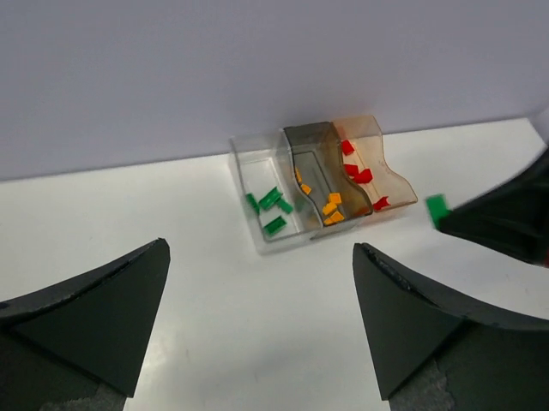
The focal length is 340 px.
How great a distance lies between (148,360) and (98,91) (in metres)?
0.301

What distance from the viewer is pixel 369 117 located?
1.773 feet

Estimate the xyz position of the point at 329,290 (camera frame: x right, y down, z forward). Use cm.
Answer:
(7.8, 11.6, 46.6)

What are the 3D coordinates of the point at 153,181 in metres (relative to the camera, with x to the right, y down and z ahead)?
(-0.170, -0.038, 0.476)

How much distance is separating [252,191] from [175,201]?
11.3 centimetres

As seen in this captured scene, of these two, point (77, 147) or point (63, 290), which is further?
point (77, 147)

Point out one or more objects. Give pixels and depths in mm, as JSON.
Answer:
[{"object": "green lego", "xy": [437, 208], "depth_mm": 313}]

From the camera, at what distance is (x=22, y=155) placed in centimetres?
39.9

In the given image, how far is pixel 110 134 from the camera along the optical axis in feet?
1.352

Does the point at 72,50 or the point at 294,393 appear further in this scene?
the point at 294,393

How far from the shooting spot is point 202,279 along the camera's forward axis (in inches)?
17.07

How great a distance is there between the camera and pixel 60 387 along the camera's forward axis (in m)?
0.076

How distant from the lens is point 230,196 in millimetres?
494

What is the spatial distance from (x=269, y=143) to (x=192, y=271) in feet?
0.717

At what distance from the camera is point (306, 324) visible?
43.9 cm

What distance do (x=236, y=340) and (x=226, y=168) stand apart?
247mm

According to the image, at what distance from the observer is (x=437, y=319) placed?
7.4 cm

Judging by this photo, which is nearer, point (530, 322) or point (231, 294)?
point (530, 322)
